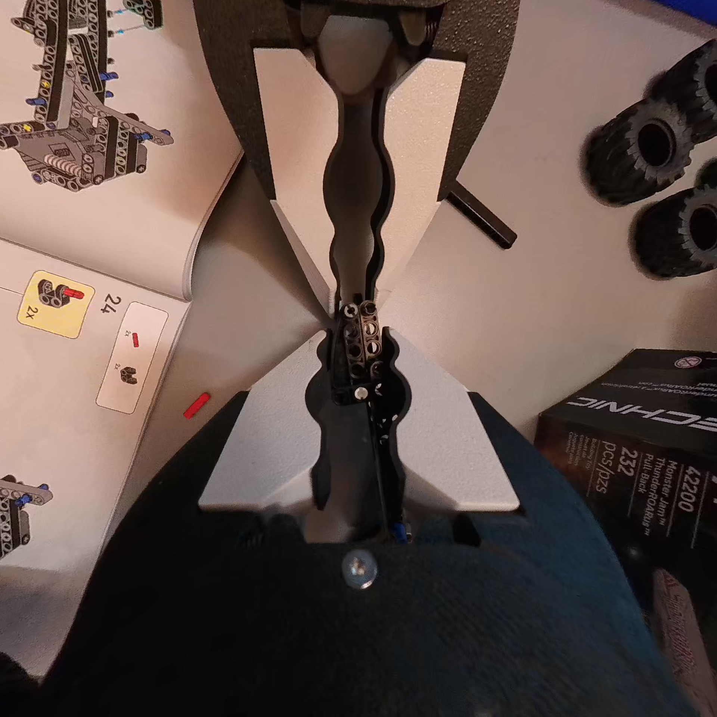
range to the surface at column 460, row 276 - 0.19 meters.
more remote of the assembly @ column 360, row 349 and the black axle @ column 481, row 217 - The black axle.
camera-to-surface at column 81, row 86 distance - 0.14 meters.
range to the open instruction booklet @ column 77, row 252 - 0.14 meters.
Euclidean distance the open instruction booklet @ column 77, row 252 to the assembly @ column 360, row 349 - 0.14 meters.
